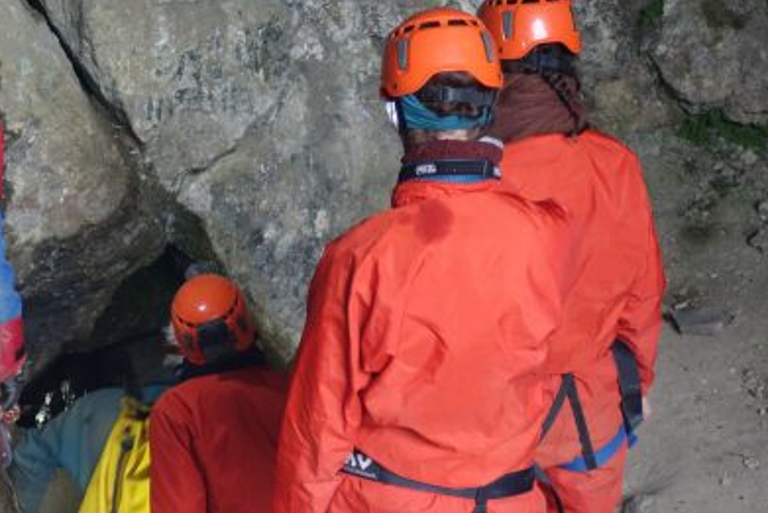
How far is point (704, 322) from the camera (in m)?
6.523
